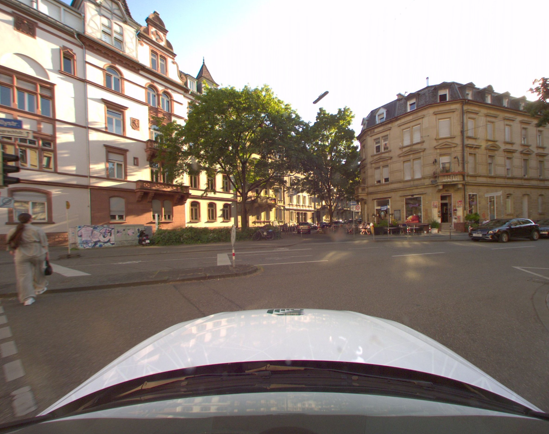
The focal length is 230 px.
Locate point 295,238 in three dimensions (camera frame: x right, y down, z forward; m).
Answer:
(1.90, 1.99, 20.36)

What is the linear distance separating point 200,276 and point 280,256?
187 inches

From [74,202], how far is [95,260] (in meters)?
11.0

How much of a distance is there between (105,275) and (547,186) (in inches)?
1578

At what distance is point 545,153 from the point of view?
24452 millimetres

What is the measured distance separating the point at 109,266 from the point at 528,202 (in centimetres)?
3805

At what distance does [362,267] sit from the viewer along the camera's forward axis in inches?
287

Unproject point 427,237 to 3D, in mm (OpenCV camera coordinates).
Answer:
(12658, 1643, 18067)

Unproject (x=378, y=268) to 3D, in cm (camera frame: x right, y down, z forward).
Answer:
(338, 164, 714)

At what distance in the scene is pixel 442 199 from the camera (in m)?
22.2

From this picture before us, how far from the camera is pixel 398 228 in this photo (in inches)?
805

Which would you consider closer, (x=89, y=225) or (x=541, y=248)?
(x=541, y=248)

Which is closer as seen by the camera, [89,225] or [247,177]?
[89,225]

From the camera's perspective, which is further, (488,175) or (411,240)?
(488,175)

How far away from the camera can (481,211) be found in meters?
21.5

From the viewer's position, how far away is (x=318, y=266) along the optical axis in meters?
7.59

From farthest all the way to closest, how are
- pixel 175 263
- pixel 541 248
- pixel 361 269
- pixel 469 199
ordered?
pixel 469 199
pixel 541 248
pixel 175 263
pixel 361 269

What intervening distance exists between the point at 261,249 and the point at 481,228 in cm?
1434

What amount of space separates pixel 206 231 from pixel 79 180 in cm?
1075

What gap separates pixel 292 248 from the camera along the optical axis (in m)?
14.4

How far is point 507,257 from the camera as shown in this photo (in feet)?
27.6

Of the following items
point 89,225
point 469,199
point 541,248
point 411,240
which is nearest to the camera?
point 541,248

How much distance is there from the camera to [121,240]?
1723 centimetres
